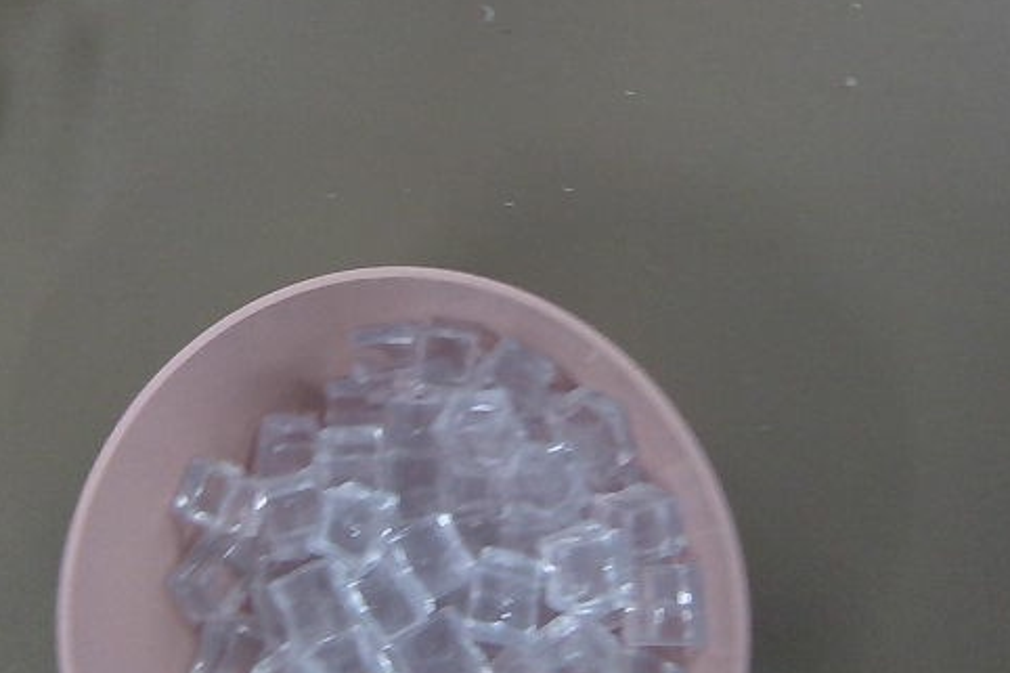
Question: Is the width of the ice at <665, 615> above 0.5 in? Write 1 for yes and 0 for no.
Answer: 1

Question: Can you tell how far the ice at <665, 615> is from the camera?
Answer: approximately 30.4 cm

